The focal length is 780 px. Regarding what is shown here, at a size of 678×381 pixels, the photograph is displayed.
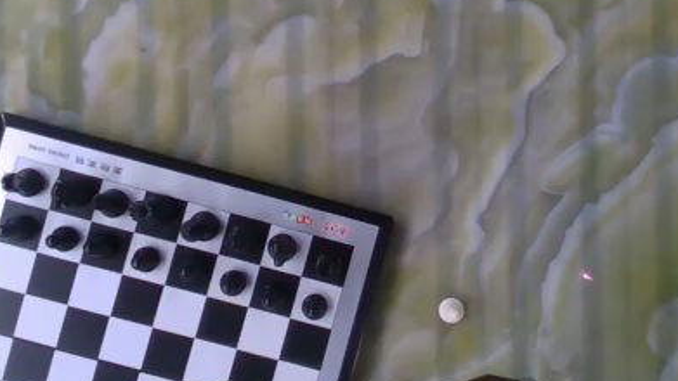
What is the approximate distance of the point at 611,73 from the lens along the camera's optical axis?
0.42 metres

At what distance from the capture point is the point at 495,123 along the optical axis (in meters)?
0.42

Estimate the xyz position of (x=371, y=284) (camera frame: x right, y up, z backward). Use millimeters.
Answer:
(17, -49, -407)

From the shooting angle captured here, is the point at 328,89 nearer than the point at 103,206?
No

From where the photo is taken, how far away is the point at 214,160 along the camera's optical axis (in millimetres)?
423

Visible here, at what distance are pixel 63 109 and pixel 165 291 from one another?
0.11 meters

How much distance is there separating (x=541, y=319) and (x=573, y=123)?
10.7 centimetres

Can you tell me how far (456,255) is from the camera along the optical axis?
0.42 meters

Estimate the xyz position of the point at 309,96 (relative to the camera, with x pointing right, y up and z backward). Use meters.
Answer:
(-0.016, 0.051, -0.421)

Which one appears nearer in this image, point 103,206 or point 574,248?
point 103,206

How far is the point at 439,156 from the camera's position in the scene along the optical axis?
0.42 meters

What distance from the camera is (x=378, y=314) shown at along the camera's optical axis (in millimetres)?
422

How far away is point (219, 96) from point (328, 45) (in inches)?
2.54

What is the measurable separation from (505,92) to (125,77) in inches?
8.02

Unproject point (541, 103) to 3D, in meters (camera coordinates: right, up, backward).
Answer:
(0.110, 0.047, -0.417)

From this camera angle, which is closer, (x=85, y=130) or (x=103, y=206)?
(x=103, y=206)

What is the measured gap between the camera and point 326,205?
40.9 centimetres

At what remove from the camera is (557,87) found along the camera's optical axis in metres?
0.42

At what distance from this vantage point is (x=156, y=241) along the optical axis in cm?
40.9

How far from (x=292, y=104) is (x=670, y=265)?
0.22 meters
